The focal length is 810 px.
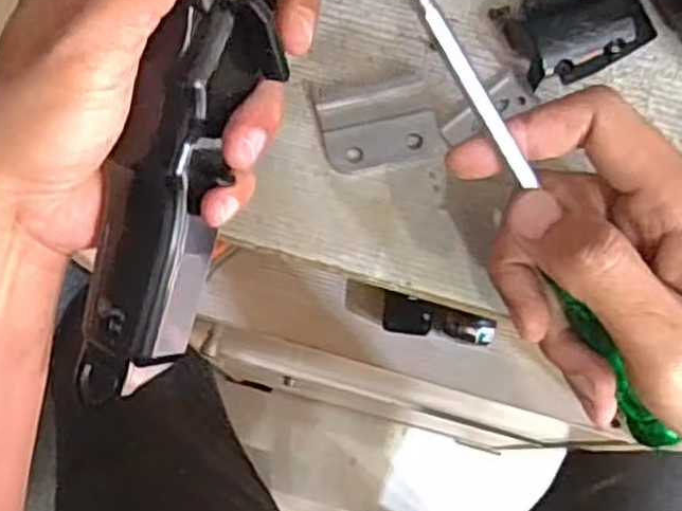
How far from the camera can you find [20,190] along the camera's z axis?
10.26 inches

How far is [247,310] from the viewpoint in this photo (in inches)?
22.66

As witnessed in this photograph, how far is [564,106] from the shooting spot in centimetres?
25.0

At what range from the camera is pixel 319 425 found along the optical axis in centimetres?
113.9

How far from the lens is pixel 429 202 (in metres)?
0.315

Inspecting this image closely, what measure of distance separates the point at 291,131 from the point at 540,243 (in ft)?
0.390

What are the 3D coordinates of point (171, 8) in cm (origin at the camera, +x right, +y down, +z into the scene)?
(-5.0, -7.3, 24.3)

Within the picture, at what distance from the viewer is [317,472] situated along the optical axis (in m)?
1.130

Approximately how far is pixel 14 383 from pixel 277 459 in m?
0.868

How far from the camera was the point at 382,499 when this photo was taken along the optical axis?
1.110 meters

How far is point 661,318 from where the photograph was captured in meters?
0.228

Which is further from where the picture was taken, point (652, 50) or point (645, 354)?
point (652, 50)

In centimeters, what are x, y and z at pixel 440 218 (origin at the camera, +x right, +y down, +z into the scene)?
(3.8, -1.4, 31.4)

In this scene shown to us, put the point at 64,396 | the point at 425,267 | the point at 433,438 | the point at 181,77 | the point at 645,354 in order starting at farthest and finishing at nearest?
the point at 433,438 > the point at 64,396 > the point at 425,267 > the point at 181,77 > the point at 645,354

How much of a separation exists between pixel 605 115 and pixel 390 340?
0.341m

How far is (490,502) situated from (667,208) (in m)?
0.921

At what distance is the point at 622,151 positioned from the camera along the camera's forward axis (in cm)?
24.1

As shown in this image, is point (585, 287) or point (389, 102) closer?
point (585, 287)

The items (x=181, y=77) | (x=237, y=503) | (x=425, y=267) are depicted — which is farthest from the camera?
(x=237, y=503)

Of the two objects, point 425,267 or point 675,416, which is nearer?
point 675,416

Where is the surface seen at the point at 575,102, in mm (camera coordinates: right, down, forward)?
(72, -47, 249)

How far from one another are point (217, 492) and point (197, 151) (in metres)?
0.381

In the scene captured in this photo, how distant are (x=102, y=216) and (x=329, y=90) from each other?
0.339ft
